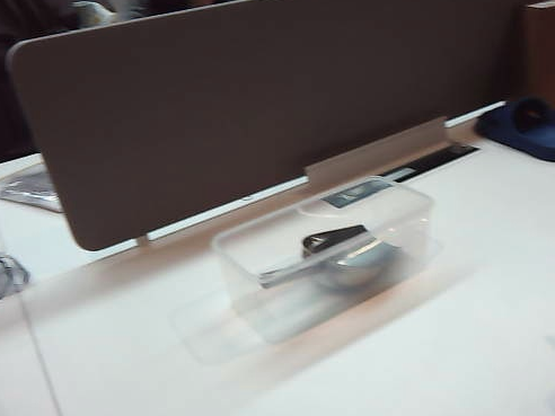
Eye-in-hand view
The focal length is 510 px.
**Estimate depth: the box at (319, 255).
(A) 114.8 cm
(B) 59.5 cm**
(B)

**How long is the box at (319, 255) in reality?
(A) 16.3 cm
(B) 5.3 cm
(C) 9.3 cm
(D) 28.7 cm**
(D)

